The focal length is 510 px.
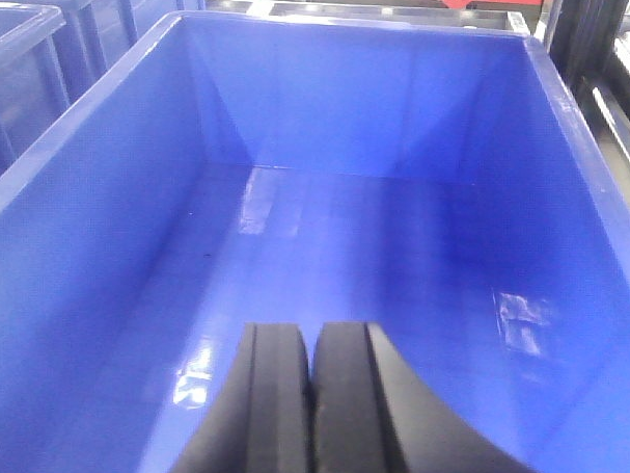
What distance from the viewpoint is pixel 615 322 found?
0.855ft

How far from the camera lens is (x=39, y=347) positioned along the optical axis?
0.32m

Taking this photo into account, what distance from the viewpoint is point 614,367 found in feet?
0.85

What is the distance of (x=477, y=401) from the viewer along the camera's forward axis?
0.38 meters

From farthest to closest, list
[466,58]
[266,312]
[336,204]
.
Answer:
[336,204] > [466,58] > [266,312]

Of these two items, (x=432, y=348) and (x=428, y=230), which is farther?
(x=428, y=230)

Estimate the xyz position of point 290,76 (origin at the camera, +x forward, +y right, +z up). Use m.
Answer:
(0.521, -0.025, 0.163)

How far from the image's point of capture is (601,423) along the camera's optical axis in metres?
0.27

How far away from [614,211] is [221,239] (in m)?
0.33

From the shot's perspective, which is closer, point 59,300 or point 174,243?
point 59,300

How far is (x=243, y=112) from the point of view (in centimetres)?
55.5

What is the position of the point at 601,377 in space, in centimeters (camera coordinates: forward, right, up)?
(26.9, 14.6, -7.2)

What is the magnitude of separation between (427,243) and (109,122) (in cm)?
30.0

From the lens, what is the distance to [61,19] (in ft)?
1.67

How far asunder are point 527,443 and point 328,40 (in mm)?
379

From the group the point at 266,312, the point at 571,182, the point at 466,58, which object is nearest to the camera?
the point at 571,182

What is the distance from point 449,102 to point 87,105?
33.6cm

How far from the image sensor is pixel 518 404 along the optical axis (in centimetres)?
36.9

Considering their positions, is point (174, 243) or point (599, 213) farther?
point (174, 243)

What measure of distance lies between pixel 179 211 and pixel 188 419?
0.23m

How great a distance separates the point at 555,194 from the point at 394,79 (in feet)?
0.72

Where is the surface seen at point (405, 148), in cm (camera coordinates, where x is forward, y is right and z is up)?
(55.4, 9.8, 9.5)

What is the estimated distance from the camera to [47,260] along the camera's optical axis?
319 millimetres
